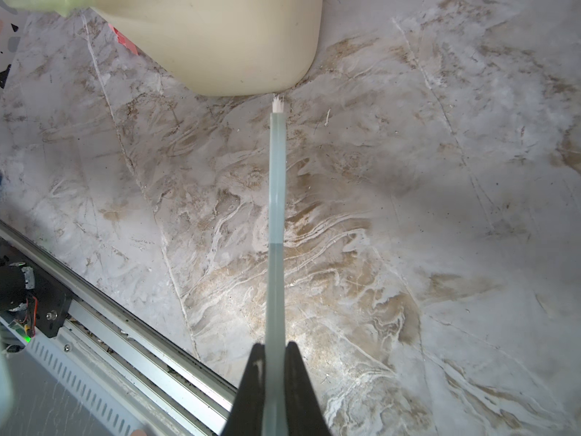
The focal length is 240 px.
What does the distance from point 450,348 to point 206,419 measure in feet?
0.900

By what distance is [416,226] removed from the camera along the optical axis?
0.250 metres

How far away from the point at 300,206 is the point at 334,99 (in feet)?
0.394

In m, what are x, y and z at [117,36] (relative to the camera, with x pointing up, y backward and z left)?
(0.270, -0.368, 0.276)

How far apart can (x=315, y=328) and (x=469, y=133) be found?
237mm

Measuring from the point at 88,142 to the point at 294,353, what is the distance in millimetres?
454

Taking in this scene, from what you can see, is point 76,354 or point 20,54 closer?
point 76,354

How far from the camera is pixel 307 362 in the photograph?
0.863 ft

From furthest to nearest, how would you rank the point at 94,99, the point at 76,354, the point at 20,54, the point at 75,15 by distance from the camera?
the point at 20,54, the point at 75,15, the point at 94,99, the point at 76,354

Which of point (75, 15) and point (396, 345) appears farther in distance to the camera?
point (75, 15)

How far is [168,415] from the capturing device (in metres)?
0.297

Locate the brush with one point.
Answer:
(276,189)

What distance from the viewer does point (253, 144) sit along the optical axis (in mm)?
299

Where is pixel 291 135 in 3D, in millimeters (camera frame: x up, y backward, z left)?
(90, -286, 0)

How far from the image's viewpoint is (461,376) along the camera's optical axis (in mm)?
232

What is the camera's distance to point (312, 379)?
260mm

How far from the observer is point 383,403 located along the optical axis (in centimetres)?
24.4

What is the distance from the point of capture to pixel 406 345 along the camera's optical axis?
243mm
